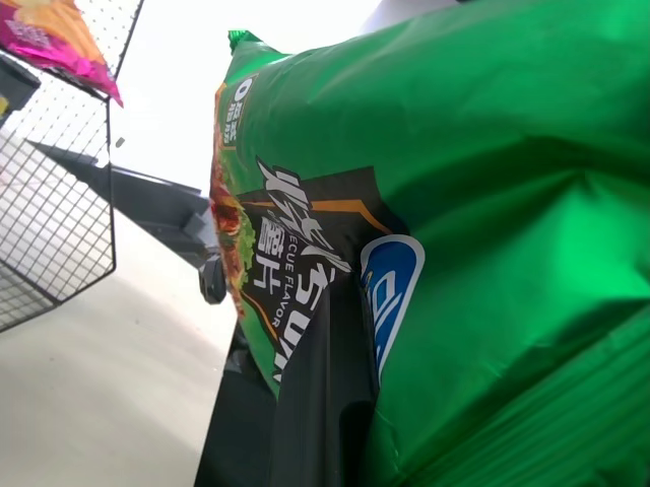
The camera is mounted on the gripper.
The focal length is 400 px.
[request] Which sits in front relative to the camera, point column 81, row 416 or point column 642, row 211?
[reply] point column 642, row 211
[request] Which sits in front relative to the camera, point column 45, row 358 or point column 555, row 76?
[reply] point column 555, row 76
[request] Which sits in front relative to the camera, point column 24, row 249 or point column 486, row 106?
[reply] point column 486, row 106
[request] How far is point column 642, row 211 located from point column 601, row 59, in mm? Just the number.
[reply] 23
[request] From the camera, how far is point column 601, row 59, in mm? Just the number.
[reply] 57
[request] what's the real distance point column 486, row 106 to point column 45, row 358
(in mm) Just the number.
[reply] 410
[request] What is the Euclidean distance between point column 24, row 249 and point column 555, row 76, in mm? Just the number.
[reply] 538
